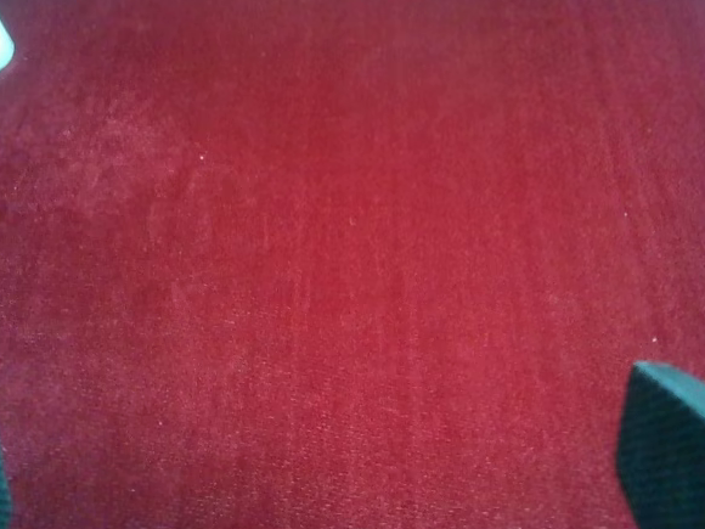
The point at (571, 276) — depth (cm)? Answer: 42.2 centimetres
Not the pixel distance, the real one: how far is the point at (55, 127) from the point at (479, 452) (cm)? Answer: 34.7 centimetres
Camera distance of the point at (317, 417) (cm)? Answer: 38.3 centimetres
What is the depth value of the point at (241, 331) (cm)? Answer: 41.2 centimetres
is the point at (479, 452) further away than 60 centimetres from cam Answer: no
